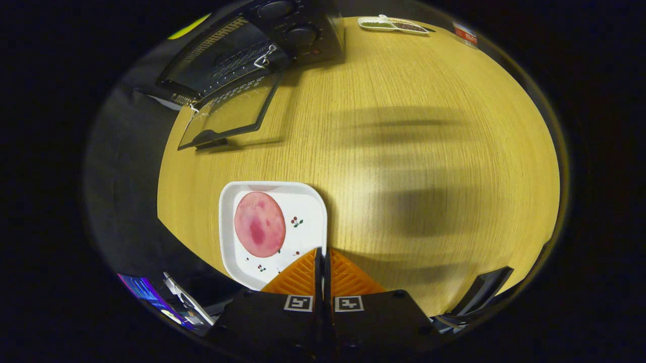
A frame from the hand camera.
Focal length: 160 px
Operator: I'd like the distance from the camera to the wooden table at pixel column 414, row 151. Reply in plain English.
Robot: Roughly 119 mm.
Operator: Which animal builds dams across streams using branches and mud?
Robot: The beaver.
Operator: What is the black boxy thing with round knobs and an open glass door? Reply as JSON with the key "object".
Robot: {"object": "toaster oven"}
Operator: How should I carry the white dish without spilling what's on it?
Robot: Keep it level and grip it firmly.
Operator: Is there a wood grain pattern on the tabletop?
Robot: Yes, there is.
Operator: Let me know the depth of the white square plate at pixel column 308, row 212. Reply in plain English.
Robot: Approximately 146 mm.
